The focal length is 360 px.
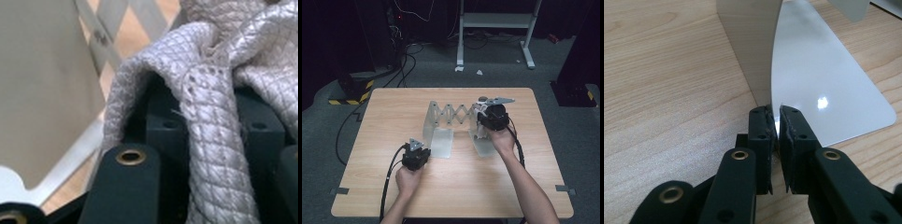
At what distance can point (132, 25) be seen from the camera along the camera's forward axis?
32.3 cm

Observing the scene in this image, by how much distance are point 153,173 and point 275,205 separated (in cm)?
2.6

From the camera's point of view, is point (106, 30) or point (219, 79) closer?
point (219, 79)

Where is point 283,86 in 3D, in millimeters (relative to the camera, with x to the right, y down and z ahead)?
(33, -6, 84)

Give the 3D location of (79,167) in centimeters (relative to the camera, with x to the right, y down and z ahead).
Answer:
(-4.7, 3.8, 25.3)

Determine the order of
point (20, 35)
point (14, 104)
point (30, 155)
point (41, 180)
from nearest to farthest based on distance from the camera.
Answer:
point (20, 35) → point (14, 104) → point (30, 155) → point (41, 180)

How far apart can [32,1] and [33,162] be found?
10.6 cm

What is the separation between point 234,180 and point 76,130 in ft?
0.61

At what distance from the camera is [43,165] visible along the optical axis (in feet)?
0.77

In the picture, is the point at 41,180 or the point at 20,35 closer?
the point at 20,35

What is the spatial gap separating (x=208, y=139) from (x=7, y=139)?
13.8 centimetres

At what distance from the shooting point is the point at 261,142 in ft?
0.25

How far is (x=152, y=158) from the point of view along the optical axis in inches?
2.83

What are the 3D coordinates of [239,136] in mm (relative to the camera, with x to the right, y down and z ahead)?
(20, 5, 78)

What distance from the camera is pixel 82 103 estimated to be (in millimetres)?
232

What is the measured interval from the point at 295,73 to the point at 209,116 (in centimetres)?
2.6

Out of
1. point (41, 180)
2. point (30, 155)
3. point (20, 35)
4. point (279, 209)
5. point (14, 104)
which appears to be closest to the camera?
point (279, 209)

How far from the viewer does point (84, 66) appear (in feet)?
0.68

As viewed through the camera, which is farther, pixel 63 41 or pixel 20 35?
pixel 63 41

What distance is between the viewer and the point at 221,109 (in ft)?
0.26

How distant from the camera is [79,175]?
25.0cm

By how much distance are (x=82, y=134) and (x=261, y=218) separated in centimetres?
20.0

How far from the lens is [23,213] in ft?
0.21
